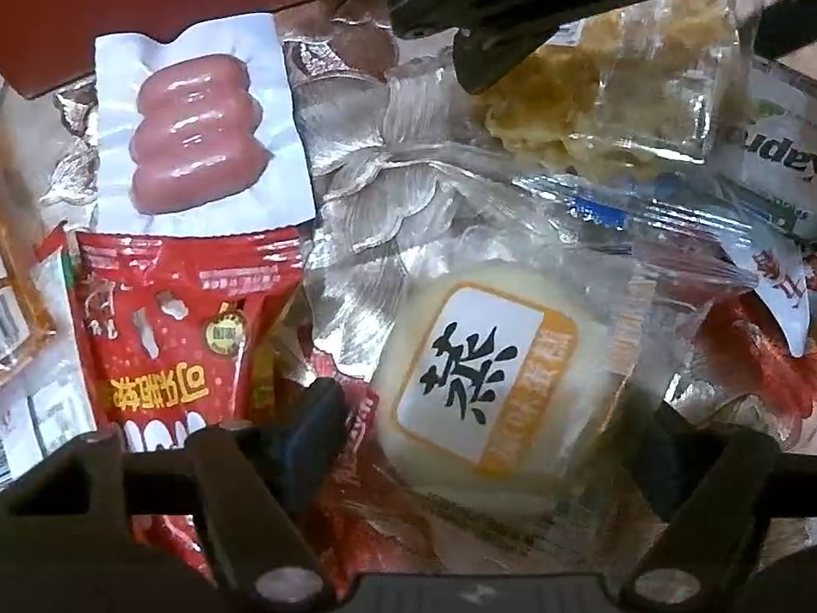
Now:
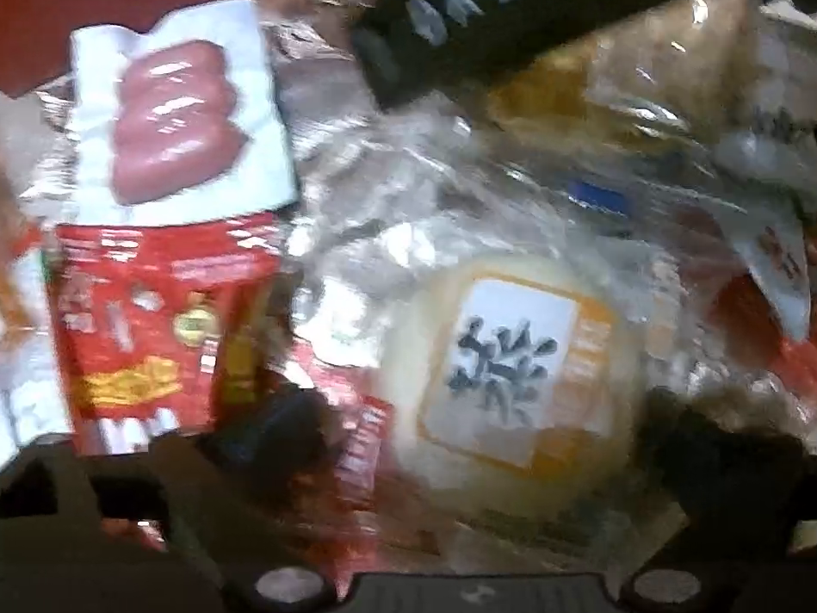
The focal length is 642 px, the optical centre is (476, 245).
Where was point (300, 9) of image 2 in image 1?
[319, 28]
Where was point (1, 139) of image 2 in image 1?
[17, 140]
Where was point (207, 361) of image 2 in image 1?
[237, 368]
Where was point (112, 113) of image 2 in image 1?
[133, 122]
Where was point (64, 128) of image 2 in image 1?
[82, 133]
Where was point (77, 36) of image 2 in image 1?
[98, 43]
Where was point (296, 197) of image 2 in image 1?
[315, 214]
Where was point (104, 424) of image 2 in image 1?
[129, 427]
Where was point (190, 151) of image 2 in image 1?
[213, 165]
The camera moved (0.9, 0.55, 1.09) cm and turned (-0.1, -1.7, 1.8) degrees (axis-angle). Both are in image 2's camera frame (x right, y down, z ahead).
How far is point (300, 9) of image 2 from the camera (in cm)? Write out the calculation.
Match in image 1: (319, 28)
Lens distortion: too large to triangulate
Estimated depth ≈ 21.4 cm
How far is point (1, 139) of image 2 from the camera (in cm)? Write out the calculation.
Match in image 1: (17, 140)
Lens distortion: too large to triangulate
Estimated depth ≈ 19.3 cm
